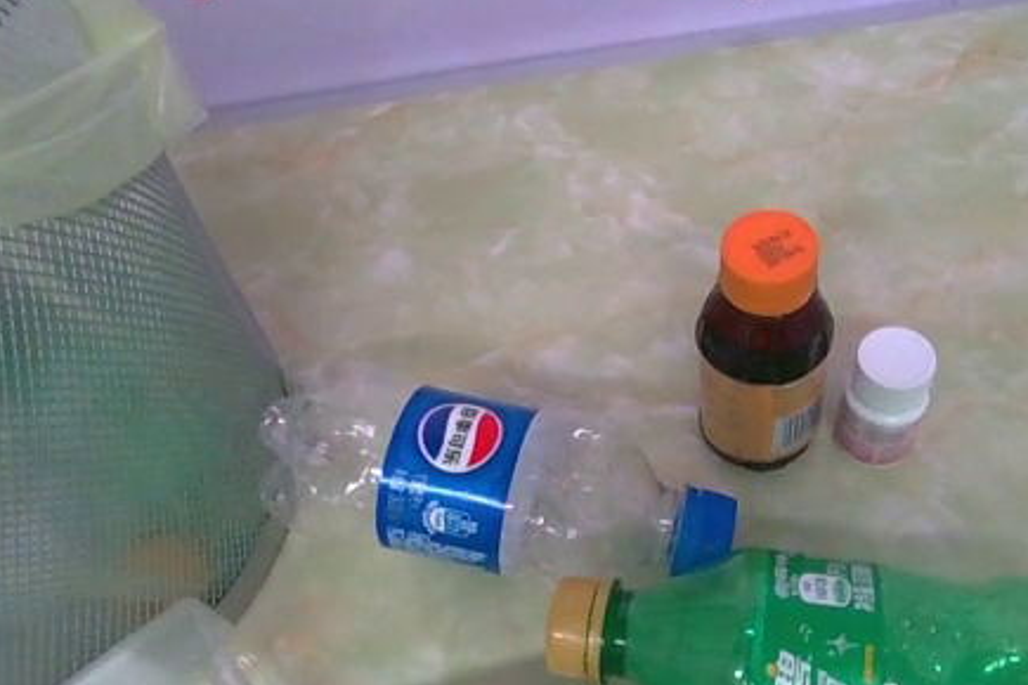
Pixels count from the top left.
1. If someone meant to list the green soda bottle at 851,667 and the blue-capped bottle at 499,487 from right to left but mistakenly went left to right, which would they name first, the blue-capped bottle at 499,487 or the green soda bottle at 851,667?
The blue-capped bottle
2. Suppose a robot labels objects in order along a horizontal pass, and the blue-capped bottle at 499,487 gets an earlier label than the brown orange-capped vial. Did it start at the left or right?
Left
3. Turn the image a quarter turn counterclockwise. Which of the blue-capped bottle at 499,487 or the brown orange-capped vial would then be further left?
The brown orange-capped vial
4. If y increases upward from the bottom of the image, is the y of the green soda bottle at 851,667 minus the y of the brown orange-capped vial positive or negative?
Negative
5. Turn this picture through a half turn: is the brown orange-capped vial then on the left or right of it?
Left
